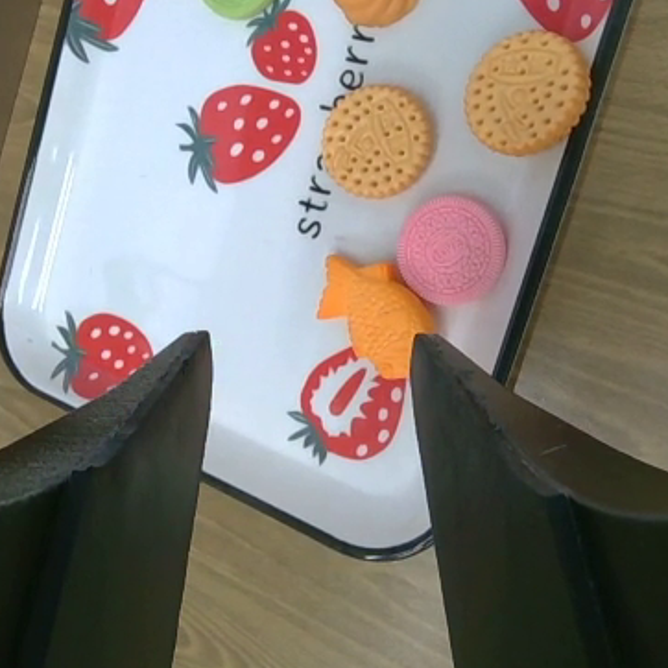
[request] If you stood beside the camera facing the same way as the lens, which side is the pink disc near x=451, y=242 on, left or right?
[reply] right
[request] Compared with the right side of the image, does the left side show less or more of the white tray near x=119, y=237?
[reply] more
[request] Measuring sideways from the pink disc, which edge of the frame, right or left, could a ruler reach only in the longest distance?
[reply] left
[request] Assuming grippers parked at each side edge of the image and the closer one picks things up, will the left gripper pick up the white tray near x=119, y=237?
[reply] yes
